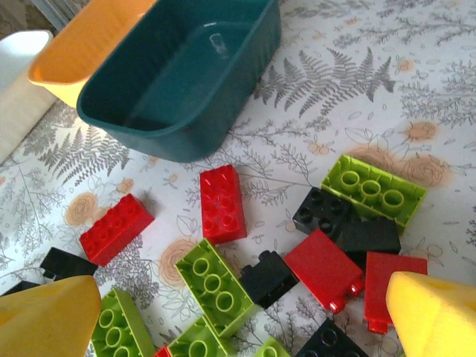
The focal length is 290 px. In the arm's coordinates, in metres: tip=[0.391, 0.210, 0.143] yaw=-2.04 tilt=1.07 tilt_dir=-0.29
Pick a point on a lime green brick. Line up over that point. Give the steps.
Lime green brick: at (377, 193)
Spot straight below the gripper: (301, 333)
Gap right in the image ≈ 0.067 m
Gap up in the image ≈ 0.081 m
Image right, in the arm's axes = (cos(yaw), sin(yaw)) = (cos(-2.04), sin(-2.04)) = (-0.452, -0.892)
Image up, in the arm's axes = (-sin(yaw), cos(yaw)) = (0.892, -0.452)
Move = gap right · image right + gap up · image up = 0.067 · (-0.452, -0.892) + 0.081 · (0.892, -0.452) = (0.042, -0.096) m
Goal = tip + move = (0.391, 0.210) + (0.042, -0.096) = (0.433, 0.114) m
Distance to move = √(0.042² + (-0.096)²) = 0.105 m
Lined up already (within 0.02 m)? 0.105 ≥ 0.02, so no
